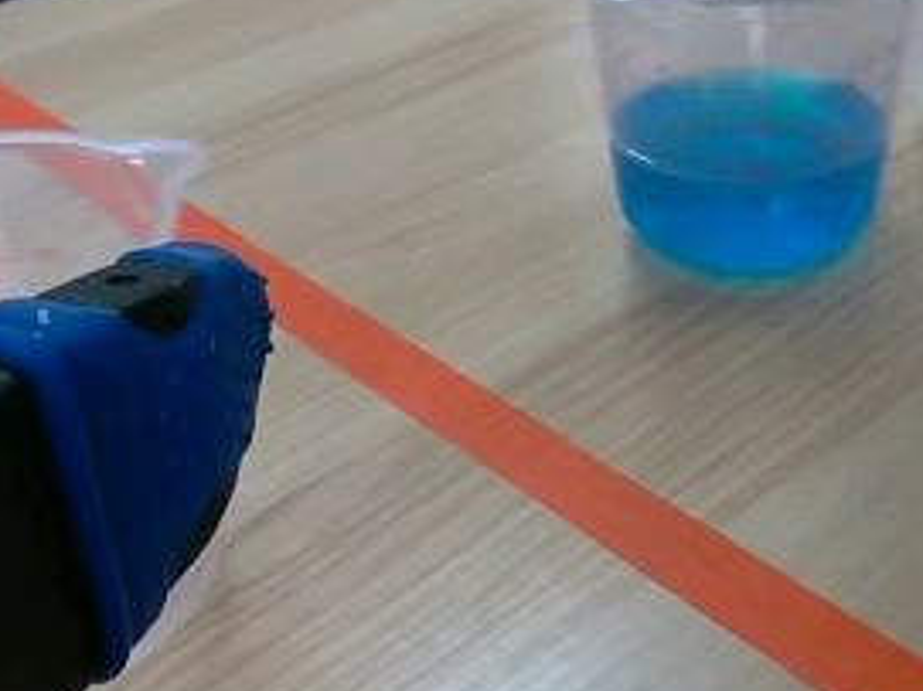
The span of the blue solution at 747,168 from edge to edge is 7 cm.
